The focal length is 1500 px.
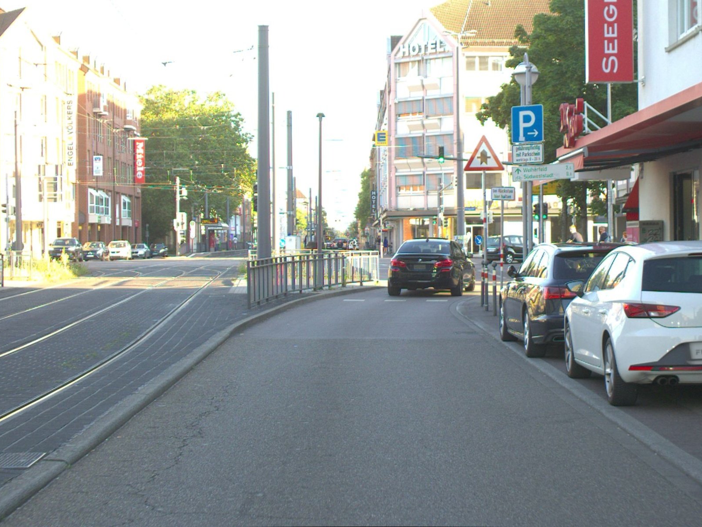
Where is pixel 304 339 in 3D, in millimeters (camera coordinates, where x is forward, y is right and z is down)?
(22300, -695, 1113)

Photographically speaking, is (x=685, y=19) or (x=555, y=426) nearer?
(x=555, y=426)

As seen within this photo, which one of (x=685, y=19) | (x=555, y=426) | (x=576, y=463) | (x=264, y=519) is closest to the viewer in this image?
(x=264, y=519)

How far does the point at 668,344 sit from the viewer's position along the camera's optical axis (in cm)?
1272

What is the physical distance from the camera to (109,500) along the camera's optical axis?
8.70 metres

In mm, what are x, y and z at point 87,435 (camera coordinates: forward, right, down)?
(11118, -1944, 1258)

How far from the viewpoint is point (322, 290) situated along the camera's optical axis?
36901 millimetres

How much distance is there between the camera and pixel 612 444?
37.0ft

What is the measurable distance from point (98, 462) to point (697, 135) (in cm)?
1782

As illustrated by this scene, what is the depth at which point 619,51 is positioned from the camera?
33.1 m

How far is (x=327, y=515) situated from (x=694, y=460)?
3070 mm

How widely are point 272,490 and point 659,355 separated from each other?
15.8ft

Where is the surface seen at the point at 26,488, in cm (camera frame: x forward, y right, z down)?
(874, -188, 129)

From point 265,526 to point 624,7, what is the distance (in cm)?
2692

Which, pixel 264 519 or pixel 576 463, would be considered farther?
pixel 576 463

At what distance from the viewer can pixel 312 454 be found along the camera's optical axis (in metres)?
10.6

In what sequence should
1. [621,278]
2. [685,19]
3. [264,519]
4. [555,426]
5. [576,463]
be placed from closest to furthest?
[264,519], [576,463], [555,426], [621,278], [685,19]

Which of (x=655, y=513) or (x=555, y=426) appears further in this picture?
(x=555, y=426)

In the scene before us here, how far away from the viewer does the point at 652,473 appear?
32.4ft

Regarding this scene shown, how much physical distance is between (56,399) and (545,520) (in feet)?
21.3

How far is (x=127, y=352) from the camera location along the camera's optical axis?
19155 mm

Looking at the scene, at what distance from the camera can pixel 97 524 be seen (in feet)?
26.2

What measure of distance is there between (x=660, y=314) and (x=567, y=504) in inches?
170
